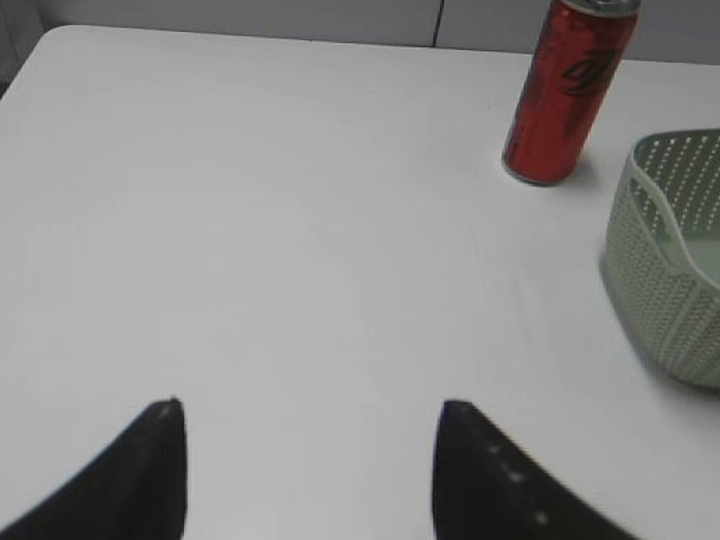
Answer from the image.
In this image, the depth of the basket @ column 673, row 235 is roughly 39.8 centimeters.
Compared with the jaws, the basket is off to the right.
